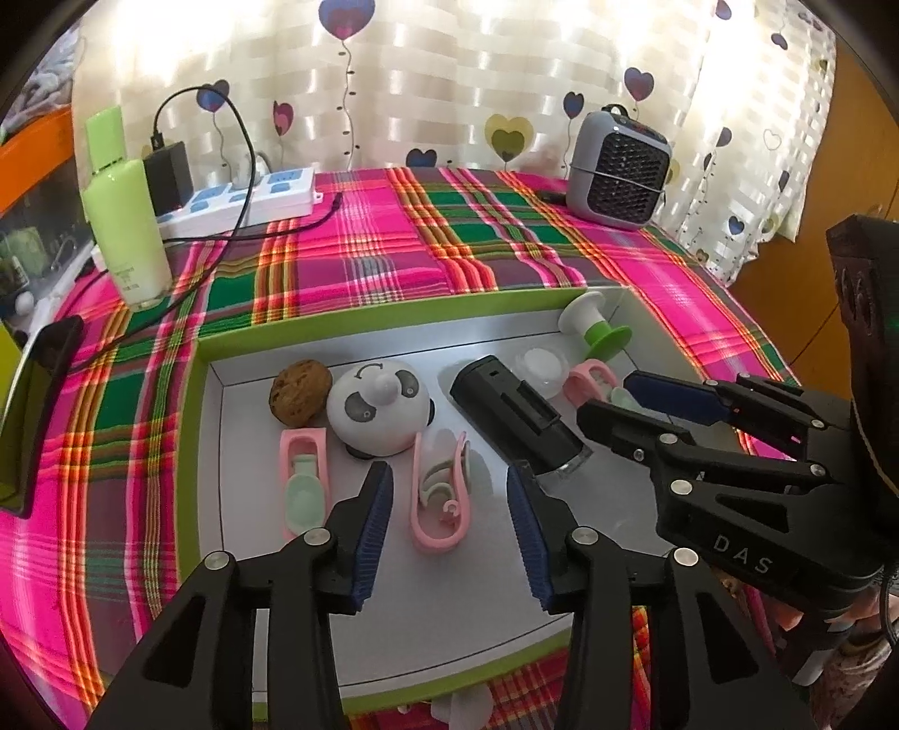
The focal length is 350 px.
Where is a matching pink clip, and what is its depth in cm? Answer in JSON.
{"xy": [454, 520], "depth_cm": 11.7}
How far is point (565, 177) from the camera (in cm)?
44.6
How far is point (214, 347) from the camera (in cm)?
12.8
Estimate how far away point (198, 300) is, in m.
0.187
